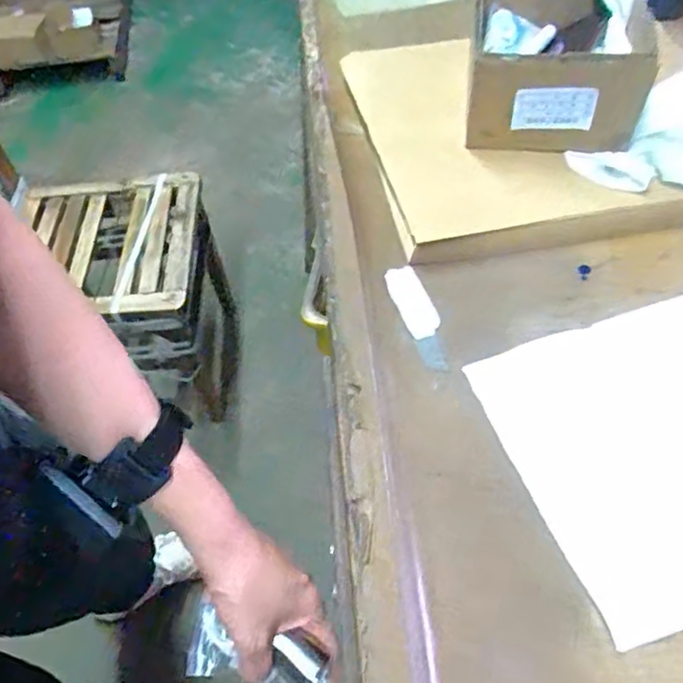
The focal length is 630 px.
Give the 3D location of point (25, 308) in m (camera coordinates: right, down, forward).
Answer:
(-0.167, -0.018, 0.328)

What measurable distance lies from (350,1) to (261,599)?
0.735m

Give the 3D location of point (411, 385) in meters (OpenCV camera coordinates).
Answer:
(0.053, 0.033, 0.479)

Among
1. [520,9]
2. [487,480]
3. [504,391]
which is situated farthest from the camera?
[520,9]

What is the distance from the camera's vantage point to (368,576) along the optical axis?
0.399 m

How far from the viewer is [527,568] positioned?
0.399m

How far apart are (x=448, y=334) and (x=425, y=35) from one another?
40.8cm

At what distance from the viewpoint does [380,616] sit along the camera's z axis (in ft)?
1.270

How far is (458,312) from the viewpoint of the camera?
1.726 feet

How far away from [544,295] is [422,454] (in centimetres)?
18.6

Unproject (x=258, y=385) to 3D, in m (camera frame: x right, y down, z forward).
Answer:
(-0.194, 0.102, 1.455)

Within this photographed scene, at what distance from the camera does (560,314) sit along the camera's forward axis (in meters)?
0.516

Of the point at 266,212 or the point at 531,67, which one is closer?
the point at 531,67

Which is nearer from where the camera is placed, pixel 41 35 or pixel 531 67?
pixel 531 67

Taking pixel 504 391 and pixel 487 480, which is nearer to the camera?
pixel 487 480

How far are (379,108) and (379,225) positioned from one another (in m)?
0.172

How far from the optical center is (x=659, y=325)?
0.507m

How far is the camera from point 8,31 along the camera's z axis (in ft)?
7.268

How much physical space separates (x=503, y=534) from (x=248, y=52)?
2.064 metres

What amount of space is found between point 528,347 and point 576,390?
0.054m

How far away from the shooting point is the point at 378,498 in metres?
0.429

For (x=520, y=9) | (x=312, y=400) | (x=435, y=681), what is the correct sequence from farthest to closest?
(x=312, y=400)
(x=520, y=9)
(x=435, y=681)

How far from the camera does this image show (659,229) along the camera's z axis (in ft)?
1.822
